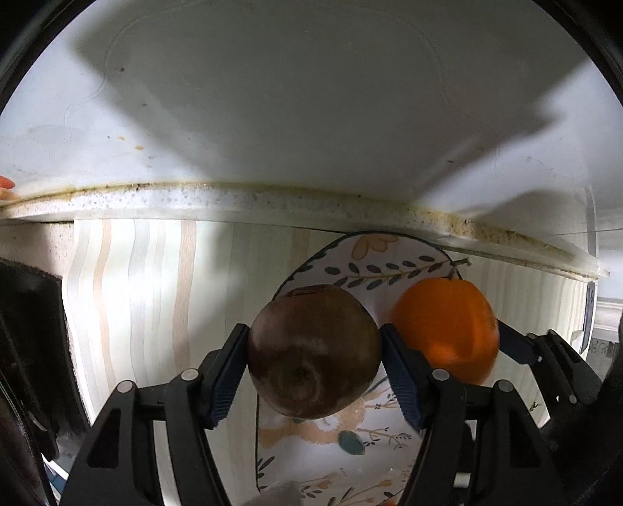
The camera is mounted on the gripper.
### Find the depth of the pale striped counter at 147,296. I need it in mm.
149 mm

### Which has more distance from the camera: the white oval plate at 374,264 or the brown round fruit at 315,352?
the white oval plate

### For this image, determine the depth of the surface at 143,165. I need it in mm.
86 mm

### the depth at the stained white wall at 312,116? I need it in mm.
58 mm

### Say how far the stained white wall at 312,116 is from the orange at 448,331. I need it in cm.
12 cm

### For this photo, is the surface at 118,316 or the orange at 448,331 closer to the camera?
the orange at 448,331

